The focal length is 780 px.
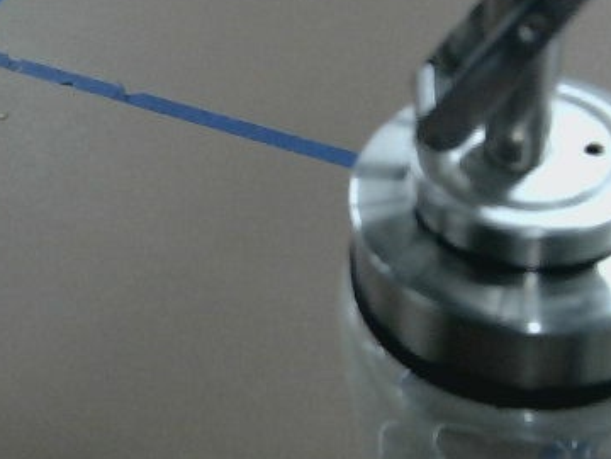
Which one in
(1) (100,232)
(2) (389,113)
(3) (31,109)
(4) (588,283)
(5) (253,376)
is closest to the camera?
(4) (588,283)

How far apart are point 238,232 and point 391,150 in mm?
223

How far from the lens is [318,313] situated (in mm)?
303

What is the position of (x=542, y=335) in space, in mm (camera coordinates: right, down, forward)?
(30, 13, 98)

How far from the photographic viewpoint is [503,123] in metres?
0.100

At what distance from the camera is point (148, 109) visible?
39.6 centimetres

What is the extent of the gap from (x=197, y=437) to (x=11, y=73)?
0.824ft

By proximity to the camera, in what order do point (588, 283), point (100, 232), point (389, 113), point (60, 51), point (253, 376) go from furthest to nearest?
point (60, 51) > point (389, 113) > point (100, 232) > point (253, 376) > point (588, 283)

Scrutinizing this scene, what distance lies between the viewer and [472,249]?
0.102m

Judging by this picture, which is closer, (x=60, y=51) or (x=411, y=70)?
(x=411, y=70)

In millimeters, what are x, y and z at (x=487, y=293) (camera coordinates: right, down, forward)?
(24, 8, 101)

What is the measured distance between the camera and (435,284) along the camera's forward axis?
0.103m

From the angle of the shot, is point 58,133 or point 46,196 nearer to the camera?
point 46,196

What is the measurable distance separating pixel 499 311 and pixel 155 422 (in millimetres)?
204

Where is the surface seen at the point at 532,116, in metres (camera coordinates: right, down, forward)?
(0.028, -0.014, 0.098)

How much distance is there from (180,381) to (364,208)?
194 millimetres

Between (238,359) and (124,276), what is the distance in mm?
66

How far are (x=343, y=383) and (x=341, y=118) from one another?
0.473 ft

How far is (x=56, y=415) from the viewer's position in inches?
11.26

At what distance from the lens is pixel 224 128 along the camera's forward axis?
15.00 inches

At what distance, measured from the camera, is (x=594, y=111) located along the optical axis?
10.9 centimetres

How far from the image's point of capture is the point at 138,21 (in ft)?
1.474
